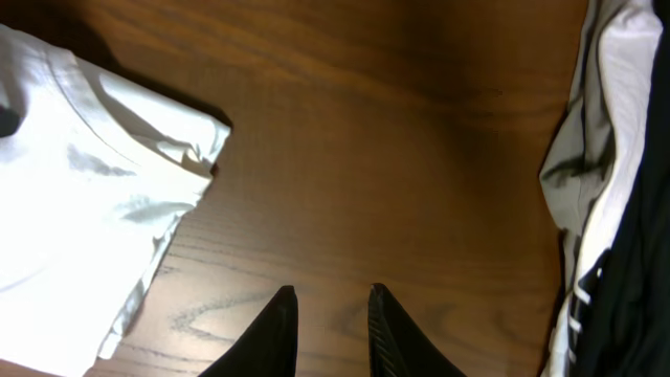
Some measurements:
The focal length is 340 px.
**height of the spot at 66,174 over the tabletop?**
3.5 cm

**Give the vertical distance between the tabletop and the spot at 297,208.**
0.0 cm

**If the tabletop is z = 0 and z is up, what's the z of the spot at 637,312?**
4.3 cm

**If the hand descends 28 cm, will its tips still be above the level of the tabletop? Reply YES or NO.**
NO

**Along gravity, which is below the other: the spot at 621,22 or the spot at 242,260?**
the spot at 242,260

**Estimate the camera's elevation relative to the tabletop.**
30.2 cm

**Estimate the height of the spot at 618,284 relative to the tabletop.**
3.9 cm

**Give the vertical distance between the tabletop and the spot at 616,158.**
5.1 cm

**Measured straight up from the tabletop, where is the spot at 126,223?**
3.4 cm

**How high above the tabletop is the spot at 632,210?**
3.7 cm

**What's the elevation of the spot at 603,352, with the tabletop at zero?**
4.2 cm

